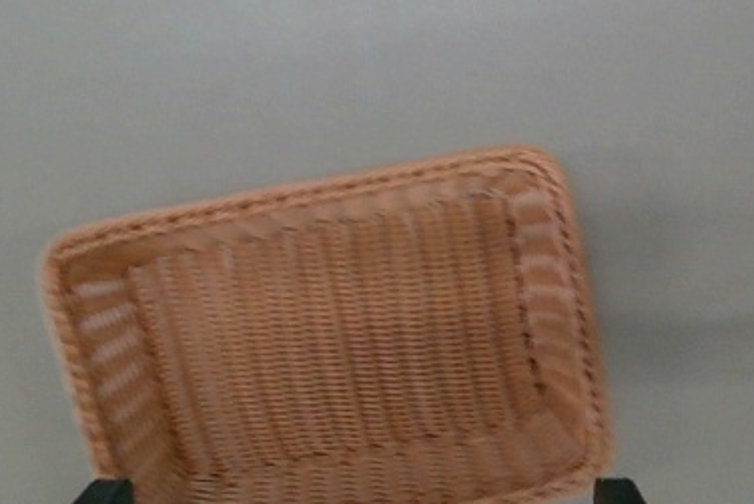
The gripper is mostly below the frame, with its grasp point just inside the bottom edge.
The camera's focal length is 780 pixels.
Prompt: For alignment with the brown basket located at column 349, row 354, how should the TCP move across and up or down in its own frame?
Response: 3.8 centimeters to the left / 8.2 centimeters down

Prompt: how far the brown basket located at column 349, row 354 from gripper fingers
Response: 40.1 centimeters

